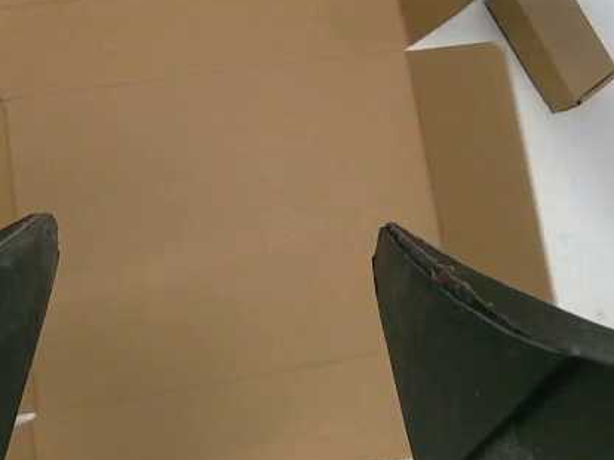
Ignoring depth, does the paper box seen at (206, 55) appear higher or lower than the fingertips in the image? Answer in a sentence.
In the image, the paper box seen at (206, 55) appears higher than the fingertips.

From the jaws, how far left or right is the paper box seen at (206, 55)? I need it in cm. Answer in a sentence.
Measured sideways from the fingers, the position of the paper box seen at (206, 55) is 1.4 cm to the left.

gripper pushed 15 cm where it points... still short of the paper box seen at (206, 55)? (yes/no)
Yes.

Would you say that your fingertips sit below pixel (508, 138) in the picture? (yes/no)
Yes.

